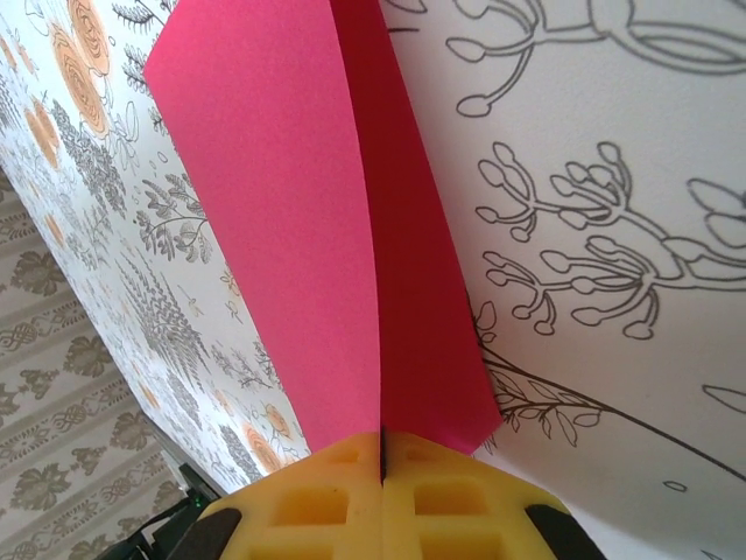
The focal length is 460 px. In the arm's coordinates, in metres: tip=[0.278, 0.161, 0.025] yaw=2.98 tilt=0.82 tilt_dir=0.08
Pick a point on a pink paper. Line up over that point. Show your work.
Pink paper: at (311, 177)
Where the gripper would land: (435, 405)
Error right in the image ≈ -0.032 m
Error up in the image ≈ 0.046 m
Image right, in the arm's axes = (cos(yaw), sin(yaw)) = (cos(2.98), sin(2.98)) = (-0.987, 0.161)
Image up, in the arm's axes = (-sin(yaw), cos(yaw)) = (-0.161, -0.987)
Move = error right * image right + error up * image up = -0.032 * (-0.987, 0.161) + 0.046 * (-0.161, -0.987) = (0.024, -0.051) m
Target = tip + move = (0.278, 0.161) + (0.024, -0.051) = (0.302, 0.110) m
Distance to move = sqrt(0.024^2 + (-0.051)^2) = 0.056 m
Already lined up (within 0.02 m)? 0.056 >= 0.02, so no
